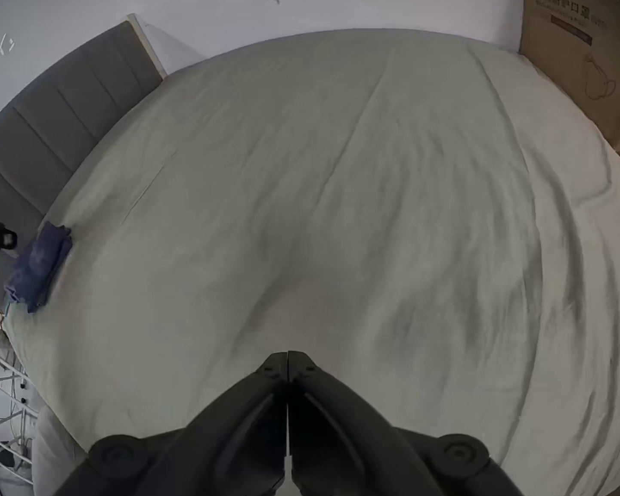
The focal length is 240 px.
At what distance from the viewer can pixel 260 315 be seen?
180 millimetres

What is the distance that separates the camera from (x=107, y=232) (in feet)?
0.908

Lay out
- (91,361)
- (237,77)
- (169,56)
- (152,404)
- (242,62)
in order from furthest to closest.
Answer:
(169,56) > (242,62) > (237,77) > (91,361) > (152,404)

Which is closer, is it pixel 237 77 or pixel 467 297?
pixel 467 297

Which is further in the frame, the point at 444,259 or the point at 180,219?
the point at 180,219

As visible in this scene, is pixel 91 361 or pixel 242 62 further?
pixel 242 62

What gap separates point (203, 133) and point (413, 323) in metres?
0.398

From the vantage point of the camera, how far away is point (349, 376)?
148 millimetres

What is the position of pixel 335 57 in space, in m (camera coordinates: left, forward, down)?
(-0.067, 0.441, -0.423)

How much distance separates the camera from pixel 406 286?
17.3 centimetres

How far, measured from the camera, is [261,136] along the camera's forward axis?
12.04 inches

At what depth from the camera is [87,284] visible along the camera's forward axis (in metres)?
0.233

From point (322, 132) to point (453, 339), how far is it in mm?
262

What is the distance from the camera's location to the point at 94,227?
11.56 inches

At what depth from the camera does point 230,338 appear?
0.174 m

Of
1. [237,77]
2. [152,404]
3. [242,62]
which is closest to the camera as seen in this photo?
[152,404]

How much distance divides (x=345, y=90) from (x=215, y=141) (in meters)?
0.221

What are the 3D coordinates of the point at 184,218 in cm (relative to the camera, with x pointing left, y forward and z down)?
(14.2, 25.2, -3.4)

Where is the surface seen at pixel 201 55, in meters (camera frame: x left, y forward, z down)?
(0.437, 0.767, -0.833)

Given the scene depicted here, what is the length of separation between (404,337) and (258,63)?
679 millimetres

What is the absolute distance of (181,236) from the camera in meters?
0.239

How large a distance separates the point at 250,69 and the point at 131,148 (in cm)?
34.4

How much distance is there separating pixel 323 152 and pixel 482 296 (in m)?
0.213
